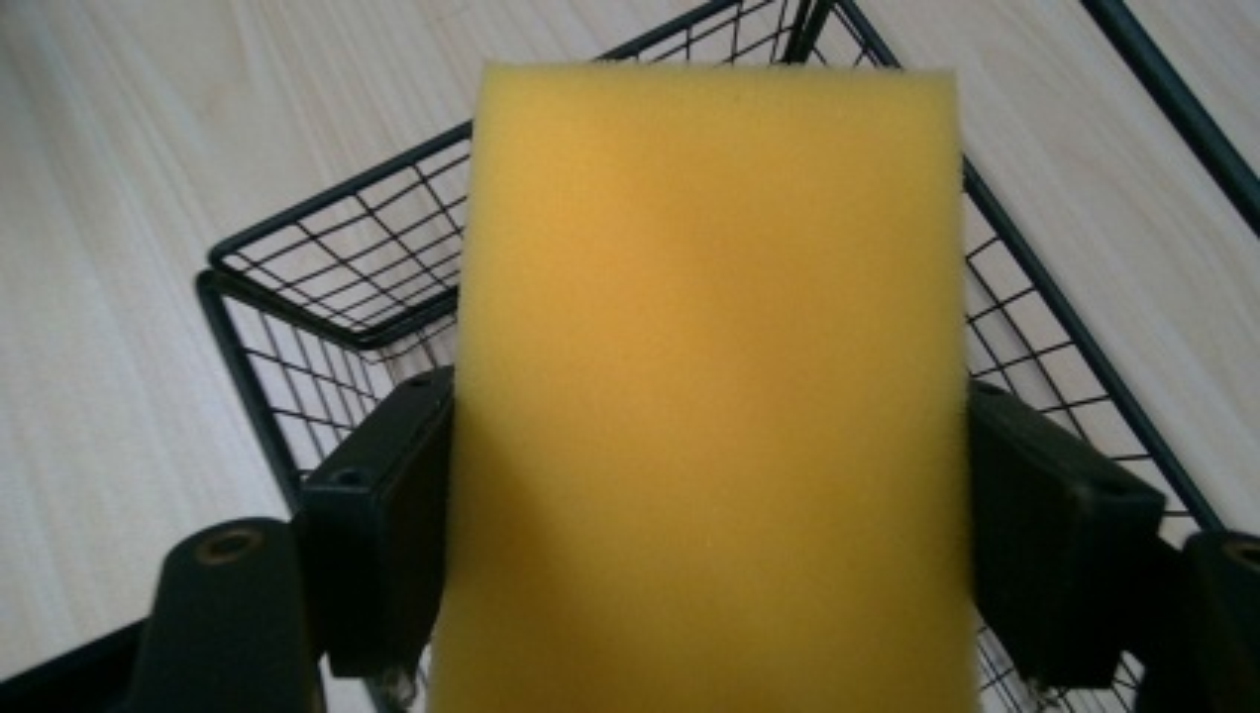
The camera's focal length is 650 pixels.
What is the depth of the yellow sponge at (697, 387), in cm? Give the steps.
Real size ≈ 6.5 cm
Edge pixels: (456, 387), (964, 387)
Size in pixels = 964 − 456 = 508 px
Distance from the camera = focal length × real size / size in pixels = 650 × 6.5 / 508 = 8.3 cm
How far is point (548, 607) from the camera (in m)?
0.079
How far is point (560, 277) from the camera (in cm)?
8.3
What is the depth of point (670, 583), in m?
0.079
